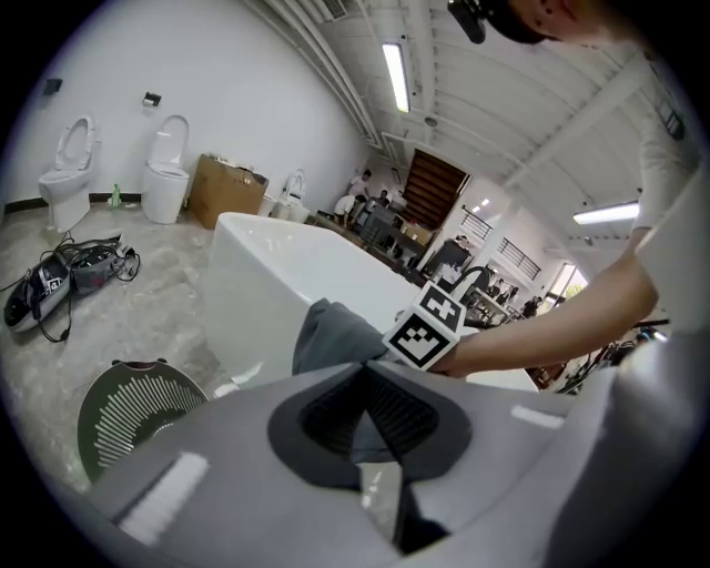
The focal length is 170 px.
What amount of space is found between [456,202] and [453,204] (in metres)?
0.254

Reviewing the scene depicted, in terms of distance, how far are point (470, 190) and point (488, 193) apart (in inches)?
18.44

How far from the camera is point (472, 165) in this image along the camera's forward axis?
2.431 metres

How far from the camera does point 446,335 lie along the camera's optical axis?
0.522 ft

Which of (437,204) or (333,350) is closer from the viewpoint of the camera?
(333,350)

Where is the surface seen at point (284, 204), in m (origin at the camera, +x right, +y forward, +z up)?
(-1.066, 2.208, 1.131)

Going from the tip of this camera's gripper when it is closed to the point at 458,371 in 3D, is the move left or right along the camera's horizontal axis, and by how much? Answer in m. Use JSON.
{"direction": "right", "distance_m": 0.129}

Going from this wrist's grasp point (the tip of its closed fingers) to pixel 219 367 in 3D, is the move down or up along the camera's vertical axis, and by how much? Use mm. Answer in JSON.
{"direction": "down", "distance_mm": 296}

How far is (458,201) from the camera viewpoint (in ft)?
10.913

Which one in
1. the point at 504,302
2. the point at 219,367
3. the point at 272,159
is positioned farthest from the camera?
the point at 504,302

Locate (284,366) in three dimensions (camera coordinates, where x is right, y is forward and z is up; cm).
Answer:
(-17.1, 35.0, -19.9)

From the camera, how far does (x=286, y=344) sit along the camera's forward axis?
1.079ft

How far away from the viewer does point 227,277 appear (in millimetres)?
386

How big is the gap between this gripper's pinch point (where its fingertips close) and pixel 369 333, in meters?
0.139

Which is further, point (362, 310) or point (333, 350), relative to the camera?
point (362, 310)

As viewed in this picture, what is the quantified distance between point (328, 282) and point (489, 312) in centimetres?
360.3

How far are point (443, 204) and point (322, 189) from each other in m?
3.049

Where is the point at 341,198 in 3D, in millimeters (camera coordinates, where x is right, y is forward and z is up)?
(-441, 4213, 2259)

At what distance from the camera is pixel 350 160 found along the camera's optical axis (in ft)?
11.508

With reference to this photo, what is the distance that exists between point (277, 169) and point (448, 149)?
313.1 centimetres

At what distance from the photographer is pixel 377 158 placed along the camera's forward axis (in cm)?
434.1

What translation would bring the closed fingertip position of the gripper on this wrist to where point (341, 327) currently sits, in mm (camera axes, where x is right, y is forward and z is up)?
(-33, 139, -17)

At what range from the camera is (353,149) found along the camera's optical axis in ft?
10.956

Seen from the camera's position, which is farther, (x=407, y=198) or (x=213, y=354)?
(x=407, y=198)

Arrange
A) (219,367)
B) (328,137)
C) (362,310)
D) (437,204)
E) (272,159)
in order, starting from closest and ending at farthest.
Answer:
(219,367) < (362,310) < (272,159) < (328,137) < (437,204)

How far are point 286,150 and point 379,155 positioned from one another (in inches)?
127.65

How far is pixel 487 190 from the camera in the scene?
10.093 ft
